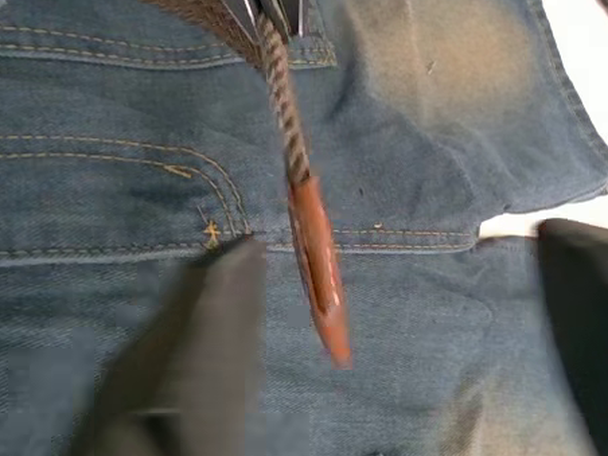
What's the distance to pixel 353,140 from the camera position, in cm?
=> 23.6
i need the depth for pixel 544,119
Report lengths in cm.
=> 30.4
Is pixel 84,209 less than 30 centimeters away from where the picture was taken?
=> Yes.
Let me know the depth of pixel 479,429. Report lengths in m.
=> 0.235
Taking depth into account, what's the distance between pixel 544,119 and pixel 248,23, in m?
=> 0.240
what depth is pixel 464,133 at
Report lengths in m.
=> 0.268
